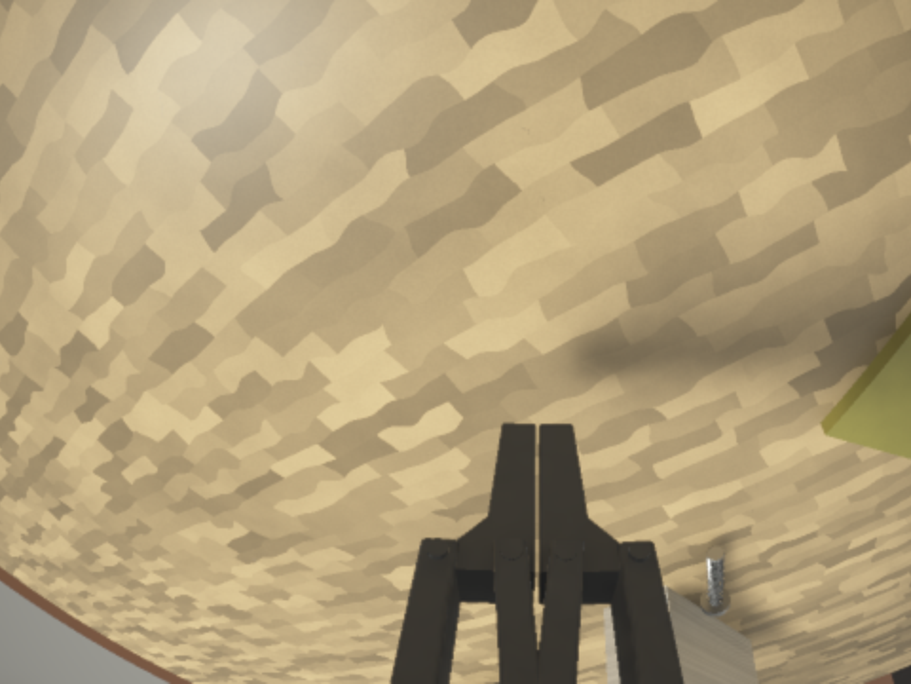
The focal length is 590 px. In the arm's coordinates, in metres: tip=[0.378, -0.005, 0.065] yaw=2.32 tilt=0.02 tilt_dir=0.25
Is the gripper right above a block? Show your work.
Block: at (699, 646)
Where the gripper would land: (537, 364)
Offset right in the image ≈ 0.087 m
Offset up in the image ≈ -0.162 m
Image right, in the arm's axes = (cos(yaw), sin(yaw)) = (cos(2.32), sin(2.32)) = (-0.681, 0.732)
Image up, in the arm's axes = (-sin(yaw), cos(yaw)) = (-0.732, -0.681)
Move = offset right × image right + offset up × image up = 0.087 × (-0.681, 0.732) + (-0.162) × (-0.732, -0.681) = (0.059, 0.174) m
Goal = tip + move = (0.378, -0.005) + (0.059, 0.174) = (0.437, 0.169) m
Distance to move = √(0.059² + 0.174²) = 0.184 m
Lined up (within 0.02 m)? 0.184 ≥ 0.02, so no
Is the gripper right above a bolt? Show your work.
Bolt: at (714, 574)
Where the gripper would land: (537, 364)
Offset right in the image ≈ 0.081 m
Offset up in the image ≈ -0.111 m
Image right, in the arm's axes = (cos(yaw), sin(yaw)) = (cos(2.32), sin(2.32)) = (-0.681, 0.732)
Image up, in the arm's axes = (-sin(yaw), cos(yaw)) = (-0.732, -0.681)
Move = offset right × image right + offset up × image up = 0.081 × (-0.681, 0.732) + (-0.111) × (-0.732, -0.681) = (0.026, 0.135) m
Goal = tip + move = (0.378, -0.005) + (0.026, 0.135) = (0.404, 0.130) m
Distance to move = √(0.026² + 0.135²) = 0.137 m
Lined up (within 0.02 m)? 0.137 ≥ 0.02, so no
